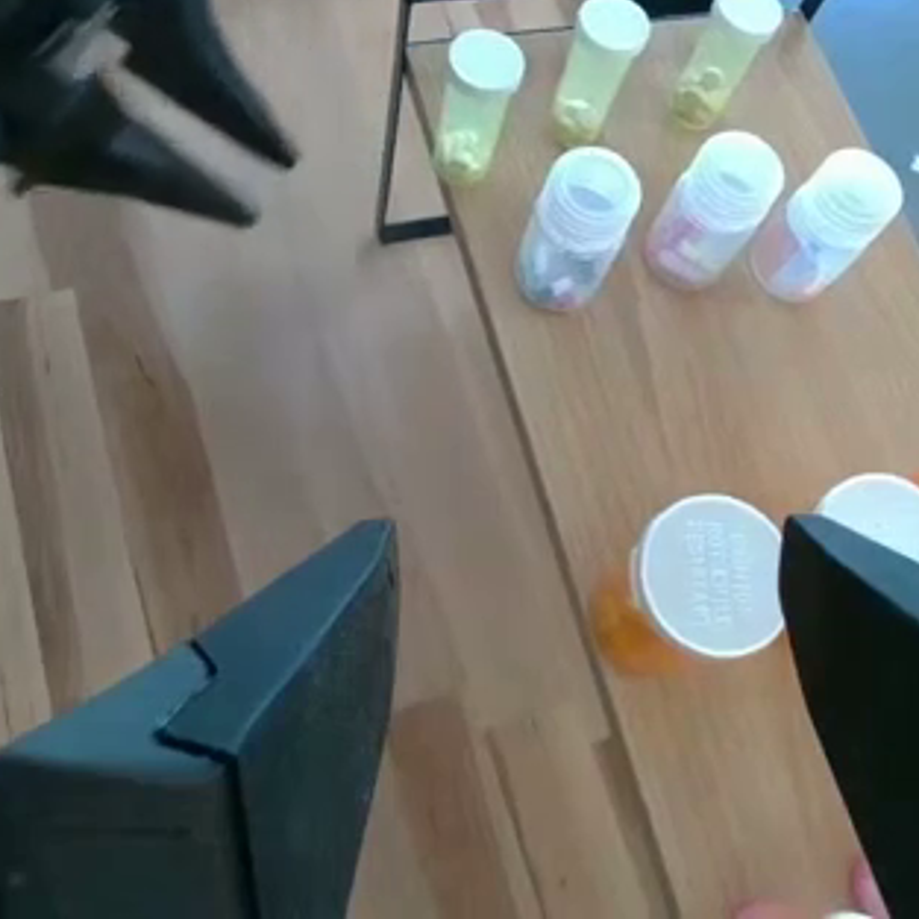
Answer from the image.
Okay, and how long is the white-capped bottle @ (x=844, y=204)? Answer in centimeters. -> Approx. 6.5 cm
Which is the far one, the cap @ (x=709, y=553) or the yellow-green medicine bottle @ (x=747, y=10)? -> The yellow-green medicine bottle
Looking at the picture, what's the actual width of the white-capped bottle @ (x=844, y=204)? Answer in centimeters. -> Approx. 3.2 cm
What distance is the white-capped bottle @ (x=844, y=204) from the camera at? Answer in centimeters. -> Approx. 33.8 cm
